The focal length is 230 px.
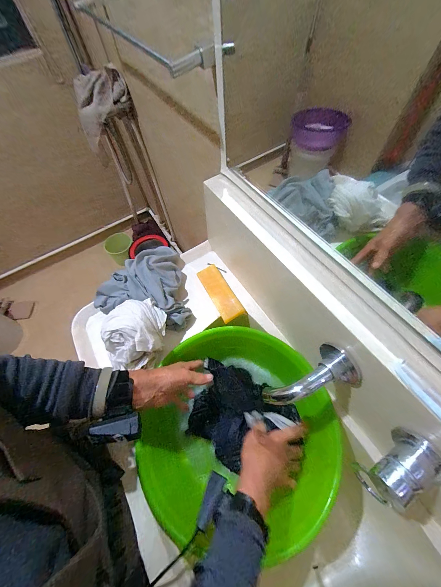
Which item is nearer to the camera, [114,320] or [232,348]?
[114,320]

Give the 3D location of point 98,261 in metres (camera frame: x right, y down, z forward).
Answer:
(-0.862, -0.225, 1.640)

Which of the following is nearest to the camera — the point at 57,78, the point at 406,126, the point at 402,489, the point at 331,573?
the point at 402,489

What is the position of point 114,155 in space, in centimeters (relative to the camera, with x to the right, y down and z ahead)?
(-54.3, -70.5, 118.5)

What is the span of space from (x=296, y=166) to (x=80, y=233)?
5.465 ft

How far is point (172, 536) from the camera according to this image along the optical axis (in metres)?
0.38

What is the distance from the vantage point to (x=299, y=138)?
161.3 centimetres

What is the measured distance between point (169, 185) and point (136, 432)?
4.606 feet

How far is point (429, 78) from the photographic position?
1.03 meters

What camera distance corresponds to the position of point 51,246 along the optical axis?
59.86 inches

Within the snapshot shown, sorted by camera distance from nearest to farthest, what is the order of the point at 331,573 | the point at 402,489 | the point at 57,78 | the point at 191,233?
the point at 402,489, the point at 331,573, the point at 57,78, the point at 191,233

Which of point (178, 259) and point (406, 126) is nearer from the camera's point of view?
point (178, 259)

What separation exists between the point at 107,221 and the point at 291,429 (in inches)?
68.67

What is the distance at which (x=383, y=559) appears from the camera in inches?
16.53

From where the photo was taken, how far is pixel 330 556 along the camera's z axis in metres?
0.46

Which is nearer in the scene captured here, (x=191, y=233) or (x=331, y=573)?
(x=331, y=573)

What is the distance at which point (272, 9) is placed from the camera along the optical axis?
2.305ft

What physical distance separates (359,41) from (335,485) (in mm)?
1740

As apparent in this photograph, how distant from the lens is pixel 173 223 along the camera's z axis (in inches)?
72.29

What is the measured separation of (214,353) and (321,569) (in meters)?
0.46

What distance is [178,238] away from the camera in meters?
1.94

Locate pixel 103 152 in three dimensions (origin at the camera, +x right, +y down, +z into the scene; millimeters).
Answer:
(-583, -704, 1155)

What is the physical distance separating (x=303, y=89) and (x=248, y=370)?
5.268 feet
